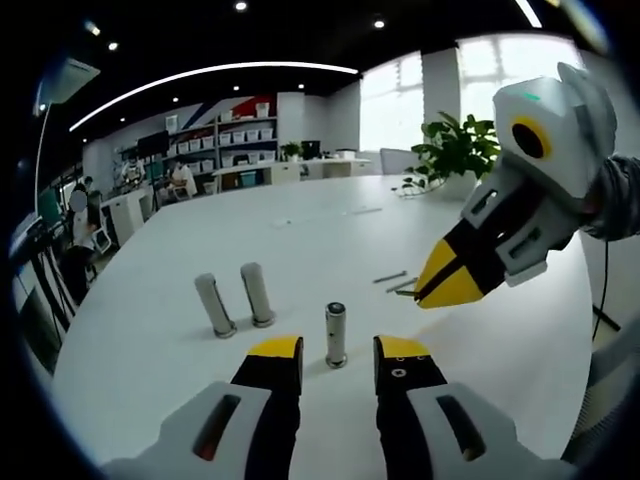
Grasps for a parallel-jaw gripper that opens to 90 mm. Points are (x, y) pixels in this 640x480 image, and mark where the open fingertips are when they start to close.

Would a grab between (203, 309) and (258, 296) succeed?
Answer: No

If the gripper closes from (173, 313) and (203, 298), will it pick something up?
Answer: No

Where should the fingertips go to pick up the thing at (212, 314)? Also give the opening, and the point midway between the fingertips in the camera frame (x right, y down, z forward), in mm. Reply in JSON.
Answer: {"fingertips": [[194, 312], [233, 297]], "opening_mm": 43, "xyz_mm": [-113, 56, 170]}

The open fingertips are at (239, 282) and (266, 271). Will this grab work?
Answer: No

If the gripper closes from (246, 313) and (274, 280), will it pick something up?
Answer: Yes

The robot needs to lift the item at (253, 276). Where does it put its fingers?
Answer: [[236, 299], [277, 289]]

